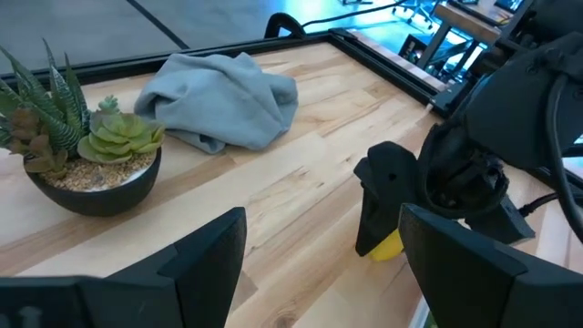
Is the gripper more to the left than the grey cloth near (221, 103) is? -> no
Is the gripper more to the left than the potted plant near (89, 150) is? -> no
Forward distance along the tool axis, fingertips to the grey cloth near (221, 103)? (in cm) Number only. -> 28.1
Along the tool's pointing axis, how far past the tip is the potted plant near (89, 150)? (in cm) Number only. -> 13.6
